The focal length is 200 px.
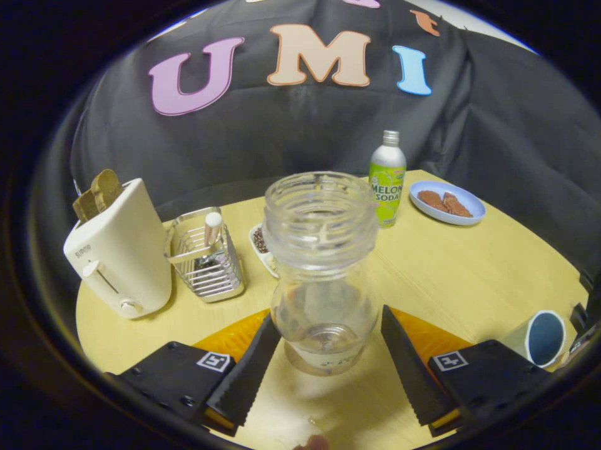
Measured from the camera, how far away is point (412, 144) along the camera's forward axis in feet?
2.113

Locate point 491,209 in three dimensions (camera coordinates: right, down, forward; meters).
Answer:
(0.504, -0.058, 0.370)

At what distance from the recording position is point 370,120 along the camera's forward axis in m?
0.569

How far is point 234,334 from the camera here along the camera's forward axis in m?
0.103

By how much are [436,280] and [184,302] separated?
1.199ft

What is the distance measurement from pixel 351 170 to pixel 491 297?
59.4 centimetres

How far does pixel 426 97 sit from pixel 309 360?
936 mm

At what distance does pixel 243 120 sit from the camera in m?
0.484

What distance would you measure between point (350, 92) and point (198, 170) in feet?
1.725

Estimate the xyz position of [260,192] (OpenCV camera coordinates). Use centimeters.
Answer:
(-12.7, -11.6, 62.1)

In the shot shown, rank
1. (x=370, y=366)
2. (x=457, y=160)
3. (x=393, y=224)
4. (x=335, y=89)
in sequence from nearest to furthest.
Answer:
(x=370, y=366) < (x=393, y=224) < (x=335, y=89) < (x=457, y=160)

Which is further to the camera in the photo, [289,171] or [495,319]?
[289,171]

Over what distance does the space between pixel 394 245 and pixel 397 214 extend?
0.122 m

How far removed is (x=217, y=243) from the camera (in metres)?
0.199

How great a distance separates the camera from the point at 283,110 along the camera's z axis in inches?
19.50

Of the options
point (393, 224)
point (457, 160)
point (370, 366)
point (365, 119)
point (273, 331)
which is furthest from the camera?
point (457, 160)

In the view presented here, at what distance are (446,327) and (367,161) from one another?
2.073 feet

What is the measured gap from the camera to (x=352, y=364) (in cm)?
14.1

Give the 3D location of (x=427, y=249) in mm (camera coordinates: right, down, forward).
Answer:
(209, 45, 292)

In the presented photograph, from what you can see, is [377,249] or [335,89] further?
[335,89]

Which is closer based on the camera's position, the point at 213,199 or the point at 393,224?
the point at 393,224

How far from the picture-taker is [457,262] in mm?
249

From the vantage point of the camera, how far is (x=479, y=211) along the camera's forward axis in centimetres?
34.3
